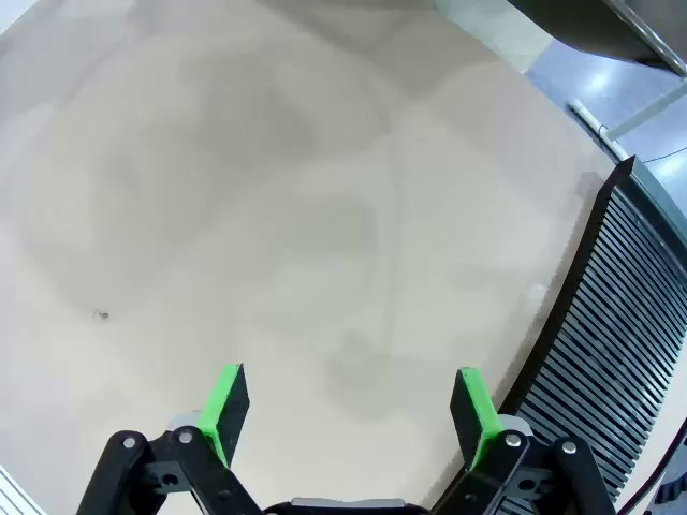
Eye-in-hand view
> How far from the camera would you say the spot at pixel (170, 359) is?
about 24.6 cm
> Quick one: depth of the spot at pixel (107, 383)?
about 23.5 cm
> Depth to the spot at pixel (638, 142), please.
about 147.5 cm
> How far does the spot at pixel (649, 197) lie from the point of view of this shot?
about 28.9 cm
> Depth check: is the spot at pixel (366, 85) in front of the spot at pixel (322, 460) from the camera's point of view?
no
> Find the distance between the spot at pixel (125, 444) and the camera.
about 8.4 cm
> If you stretched a string from the spot at pixel (170, 359) straight to the spot at pixel (125, 444), how long would it be?
about 17.5 cm
